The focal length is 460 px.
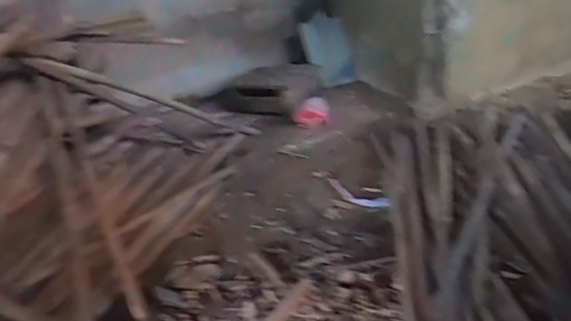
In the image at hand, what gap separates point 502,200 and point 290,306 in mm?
599

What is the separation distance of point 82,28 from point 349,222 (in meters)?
0.764

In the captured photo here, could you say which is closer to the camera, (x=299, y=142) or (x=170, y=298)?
(x=170, y=298)

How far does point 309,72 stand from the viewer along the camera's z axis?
200.1 centimetres

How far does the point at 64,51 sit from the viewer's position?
49.06 inches

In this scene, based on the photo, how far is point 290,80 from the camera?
175.2cm

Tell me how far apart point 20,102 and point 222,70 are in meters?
1.171

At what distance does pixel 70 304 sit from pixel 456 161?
98.8 centimetres

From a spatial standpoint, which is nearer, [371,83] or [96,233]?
[96,233]

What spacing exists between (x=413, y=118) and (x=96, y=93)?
3.243 feet

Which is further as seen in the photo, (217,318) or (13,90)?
(13,90)

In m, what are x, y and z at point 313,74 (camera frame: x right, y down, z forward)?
(0.122, -0.371, 2.000)

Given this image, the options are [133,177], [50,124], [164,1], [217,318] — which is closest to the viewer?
[217,318]

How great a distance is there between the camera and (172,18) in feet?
6.734

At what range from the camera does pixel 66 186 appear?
3.172 feet

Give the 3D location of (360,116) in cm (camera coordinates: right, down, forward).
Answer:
(28.0, -16.3, 173.4)

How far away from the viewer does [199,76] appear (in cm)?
222.2

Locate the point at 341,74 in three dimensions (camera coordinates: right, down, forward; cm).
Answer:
(24.5, -37.2, 202.0)

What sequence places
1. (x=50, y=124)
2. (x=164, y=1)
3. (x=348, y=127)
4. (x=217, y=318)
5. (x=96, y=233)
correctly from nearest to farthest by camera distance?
1. (x=217, y=318)
2. (x=96, y=233)
3. (x=50, y=124)
4. (x=348, y=127)
5. (x=164, y=1)

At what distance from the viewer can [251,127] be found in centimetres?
165.7

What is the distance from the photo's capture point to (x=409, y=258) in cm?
91.7

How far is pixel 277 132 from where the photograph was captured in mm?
1608

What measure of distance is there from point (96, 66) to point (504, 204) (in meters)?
1.130
